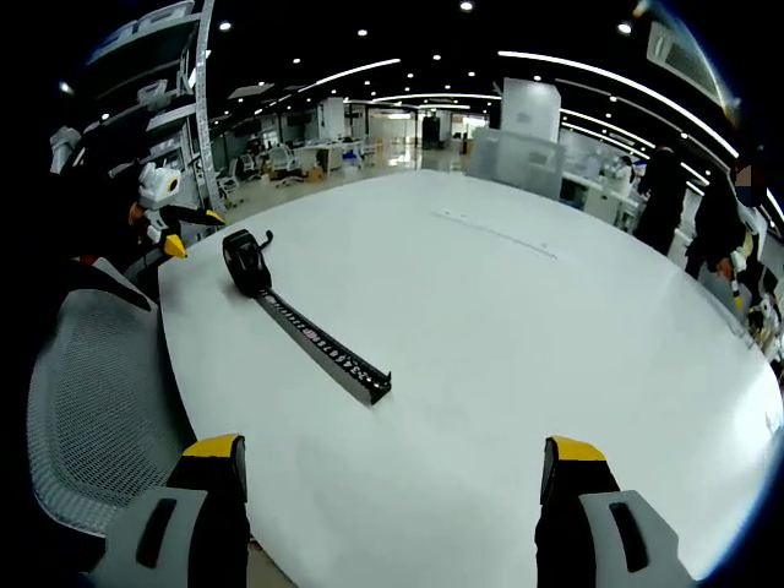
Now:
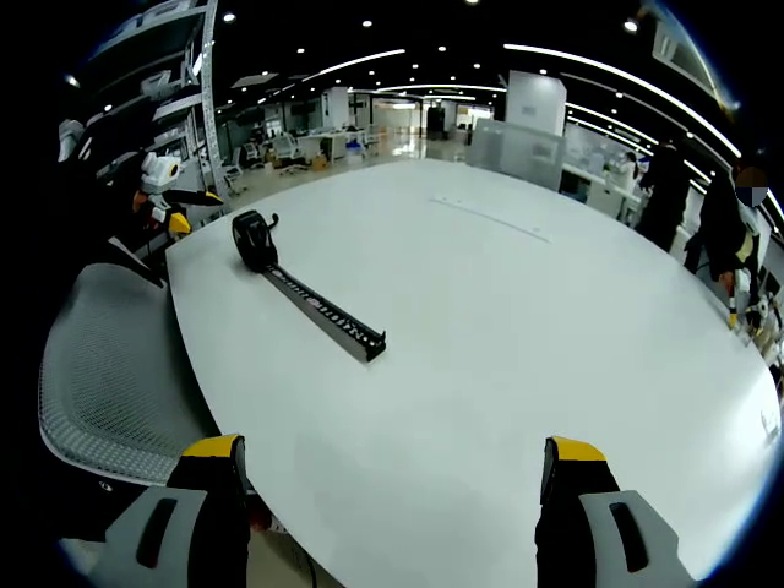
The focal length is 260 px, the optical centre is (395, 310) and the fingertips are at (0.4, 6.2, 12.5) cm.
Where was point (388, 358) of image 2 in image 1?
[393, 396]
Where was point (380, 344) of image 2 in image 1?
[385, 386]
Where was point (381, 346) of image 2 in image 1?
[386, 388]
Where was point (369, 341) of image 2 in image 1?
[373, 382]
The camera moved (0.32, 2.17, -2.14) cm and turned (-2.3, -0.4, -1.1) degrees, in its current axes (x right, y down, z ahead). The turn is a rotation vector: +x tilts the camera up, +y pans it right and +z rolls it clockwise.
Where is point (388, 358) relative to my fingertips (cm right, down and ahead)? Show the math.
Match in image 1: (393, 396)
Lens distortion: too large to triangulate
Estimated depth ≈ 24.7 cm
Right of the camera = (x - centre x) · depth / focal length = (388 - 395) · 24.7 / 260 = -0.7 cm
Down from the camera = (y - centre y) · depth / focal length = (358 - 310) · 24.7 / 260 = 4.6 cm
Offset = (right, down, depth) - fingertips = (-0.7, 4.6, 24.7) - (0.4, 6.2, 12.5) = (-1.1, -1.6, 12.2) cm
Between the fingers? no
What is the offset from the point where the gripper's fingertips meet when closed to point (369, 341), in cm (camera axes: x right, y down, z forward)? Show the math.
Match in image 1: (373, 382)
Lens distortion: too large to triangulate
Estimated depth ≈ 24.4 cm
Right of the camera = (x - centre x) · depth / focal length = (369 - 395) · 24.4 / 260 = -2.4 cm
Down from the camera = (y - centre y) · depth / focal length = (341 - 310) · 24.4 / 260 = 2.9 cm
Offset = (right, down, depth) - fingertips = (-2.4, 2.9, 24.4) - (0.4, 6.2, 12.5) = (-2.8, -3.3, 11.9) cm
Between the fingers? no
